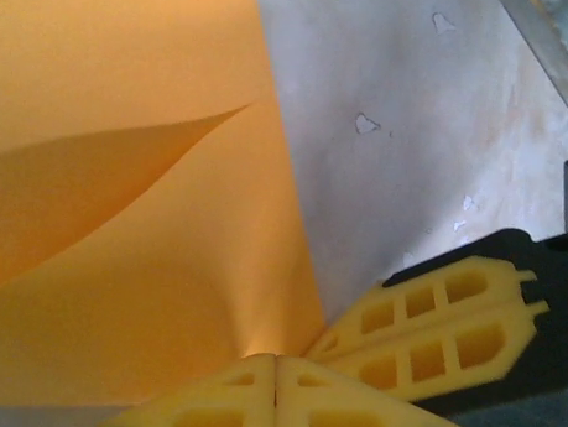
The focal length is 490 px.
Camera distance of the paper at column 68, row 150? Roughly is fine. 7 cm, roughly.
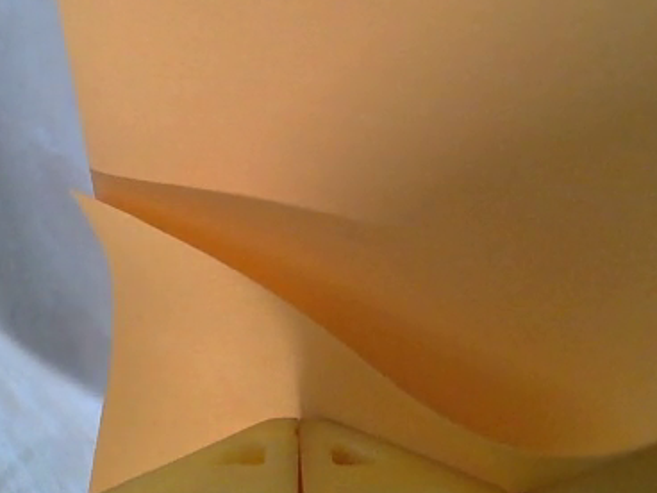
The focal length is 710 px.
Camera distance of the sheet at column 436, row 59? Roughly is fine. 6 cm, roughly.
